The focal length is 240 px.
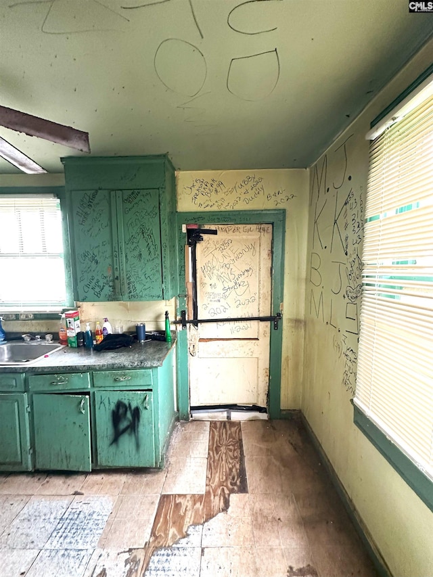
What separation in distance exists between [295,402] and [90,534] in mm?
1899

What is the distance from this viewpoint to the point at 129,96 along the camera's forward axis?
1281 mm

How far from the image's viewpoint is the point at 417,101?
995 mm

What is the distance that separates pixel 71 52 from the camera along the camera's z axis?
1.02m

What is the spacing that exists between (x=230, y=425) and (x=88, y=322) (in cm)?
173

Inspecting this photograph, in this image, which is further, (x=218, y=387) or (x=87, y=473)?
(x=218, y=387)

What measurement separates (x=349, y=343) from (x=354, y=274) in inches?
17.5

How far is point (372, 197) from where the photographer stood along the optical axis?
1.33m

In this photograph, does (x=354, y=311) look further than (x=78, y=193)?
No

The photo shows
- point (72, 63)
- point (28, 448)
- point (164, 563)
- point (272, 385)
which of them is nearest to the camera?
point (72, 63)

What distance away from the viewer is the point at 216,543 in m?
1.37

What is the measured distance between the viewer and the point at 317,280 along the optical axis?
210 centimetres

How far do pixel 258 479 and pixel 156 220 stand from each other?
84.4 inches

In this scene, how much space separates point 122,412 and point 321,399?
5.15 ft

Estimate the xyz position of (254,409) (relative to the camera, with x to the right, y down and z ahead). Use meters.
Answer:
(0.39, 1.24, 2.50)

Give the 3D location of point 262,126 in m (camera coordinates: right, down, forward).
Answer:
(0.30, -1.04, 1.57)

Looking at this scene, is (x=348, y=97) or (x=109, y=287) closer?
(x=348, y=97)

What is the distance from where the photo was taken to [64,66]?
1.09 metres

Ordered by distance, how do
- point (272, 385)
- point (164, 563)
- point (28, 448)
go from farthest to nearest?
point (272, 385) → point (28, 448) → point (164, 563)

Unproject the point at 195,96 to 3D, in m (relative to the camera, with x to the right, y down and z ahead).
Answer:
(-0.11, -1.01, 1.28)

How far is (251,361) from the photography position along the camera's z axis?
2.48 m

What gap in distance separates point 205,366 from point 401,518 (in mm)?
1712

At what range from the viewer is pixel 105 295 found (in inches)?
82.9
